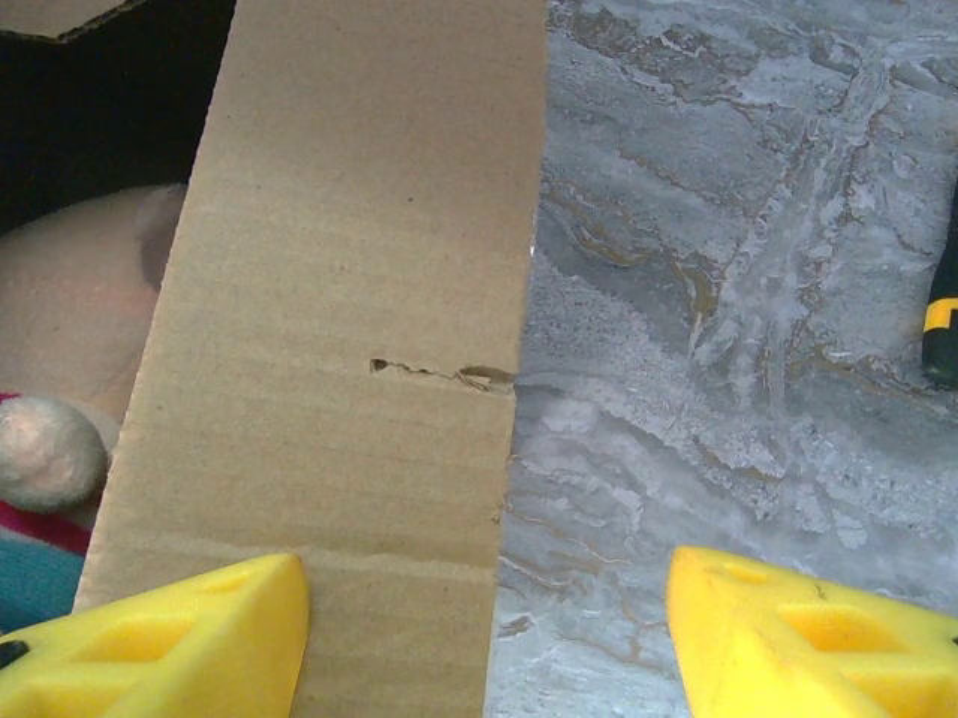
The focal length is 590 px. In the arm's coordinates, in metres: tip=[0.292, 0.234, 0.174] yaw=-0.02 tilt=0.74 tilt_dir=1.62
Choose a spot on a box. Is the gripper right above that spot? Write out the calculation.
Box: at (321, 412)
Spot straight below the gripper: (488, 579)
Error right in the picture: about -0.028 m
Error up in the picture: about 0.027 m
Picture right, in the arm's axes = (cos(yaw), sin(yaw)) = (cos(-0.02), sin(-0.02)) = (1.000, -0.020)
Picture up, in the arm's axes = (-sin(yaw), cos(yaw)) = (0.020, 1.000)
Move = error right * picture right + error up * picture up = -0.028 * (1.000, -0.020) + 0.027 * (0.020, 1.000) = (-0.027, 0.028) m
New position = tip + move = (0.292, 0.234) + (-0.027, 0.028) = (0.265, 0.262) m
Distance to move = sqrt((-0.027)^2 + 0.028^2) = 0.039 m
Lined up (within 0.02 m)? 0.039 >= 0.02, so no
